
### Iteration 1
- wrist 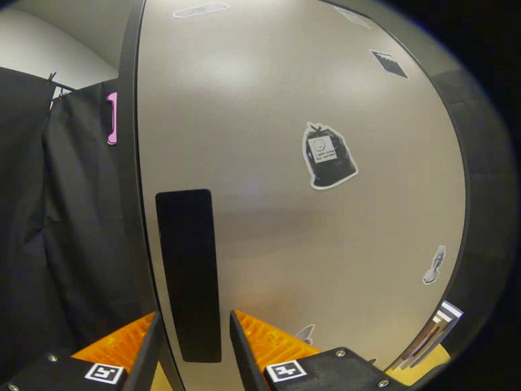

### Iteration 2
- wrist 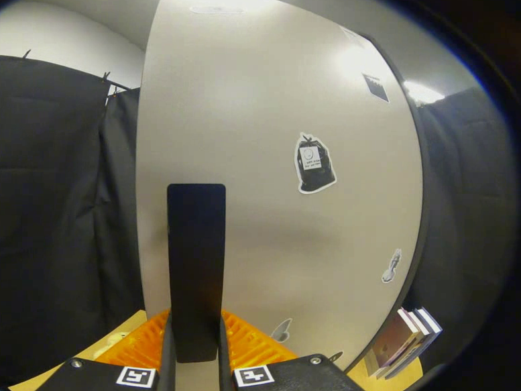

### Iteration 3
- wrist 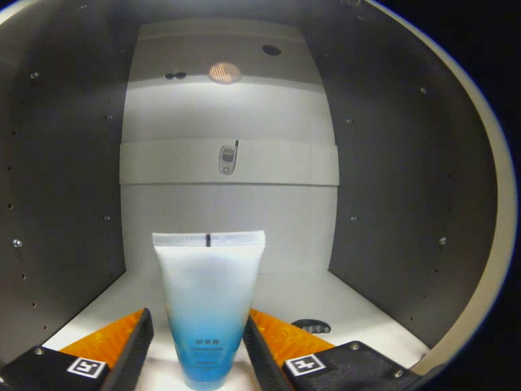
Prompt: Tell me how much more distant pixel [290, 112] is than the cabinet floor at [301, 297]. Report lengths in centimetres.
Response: Pixel [290, 112] is farther by 7.7 centimeters.

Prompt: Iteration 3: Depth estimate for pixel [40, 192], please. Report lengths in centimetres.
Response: Around 10.9 centimeters.

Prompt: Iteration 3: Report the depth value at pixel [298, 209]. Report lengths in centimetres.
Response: Close to 32.5 centimeters.

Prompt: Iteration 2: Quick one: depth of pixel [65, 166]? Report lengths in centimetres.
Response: The depth is 67.8 centimeters.

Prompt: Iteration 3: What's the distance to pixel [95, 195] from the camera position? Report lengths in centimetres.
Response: Approximately 20.5 centimeters.

